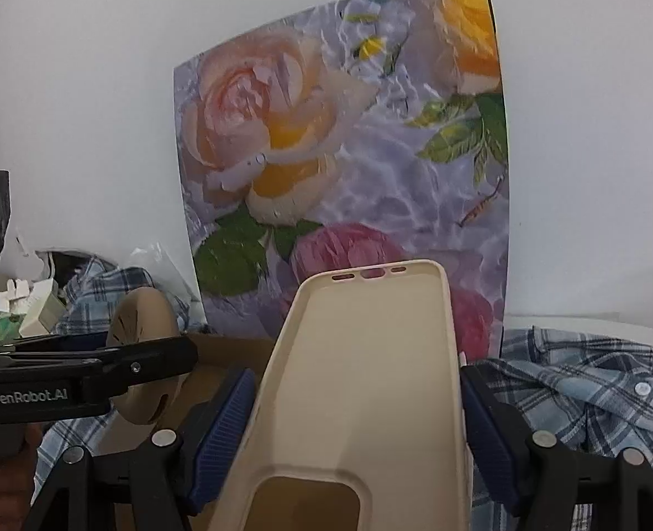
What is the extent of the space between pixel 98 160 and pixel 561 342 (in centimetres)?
57.9

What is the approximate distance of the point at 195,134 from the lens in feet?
0.94

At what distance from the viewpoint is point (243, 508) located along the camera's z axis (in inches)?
3.21

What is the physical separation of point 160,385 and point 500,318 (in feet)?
0.70

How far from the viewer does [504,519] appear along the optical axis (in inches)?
5.18

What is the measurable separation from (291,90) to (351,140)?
0.209ft

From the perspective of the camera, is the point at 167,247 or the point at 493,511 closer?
the point at 493,511

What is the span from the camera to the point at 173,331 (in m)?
0.16

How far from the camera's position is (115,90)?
32.7 cm

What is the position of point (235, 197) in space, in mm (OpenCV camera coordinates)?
(-79, -59, 285)

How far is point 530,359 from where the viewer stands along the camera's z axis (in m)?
0.22

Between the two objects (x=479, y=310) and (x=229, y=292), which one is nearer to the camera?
(x=479, y=310)

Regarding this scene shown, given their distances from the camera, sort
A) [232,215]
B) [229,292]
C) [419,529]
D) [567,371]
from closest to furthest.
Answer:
[419,529] < [567,371] < [232,215] < [229,292]

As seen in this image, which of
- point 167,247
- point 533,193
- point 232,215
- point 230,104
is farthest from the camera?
point 167,247

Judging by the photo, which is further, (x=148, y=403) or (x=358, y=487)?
(x=148, y=403)

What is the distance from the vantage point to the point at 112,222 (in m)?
0.44

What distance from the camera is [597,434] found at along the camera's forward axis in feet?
0.44

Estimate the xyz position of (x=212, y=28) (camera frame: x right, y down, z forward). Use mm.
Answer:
(-113, -228, 254)

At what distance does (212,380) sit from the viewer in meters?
0.27

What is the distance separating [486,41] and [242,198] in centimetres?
22.4

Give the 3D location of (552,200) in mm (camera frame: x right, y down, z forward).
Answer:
(183, -56, 231)

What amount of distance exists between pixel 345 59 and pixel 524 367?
24.8 centimetres

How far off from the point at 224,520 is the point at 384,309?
0.10 metres
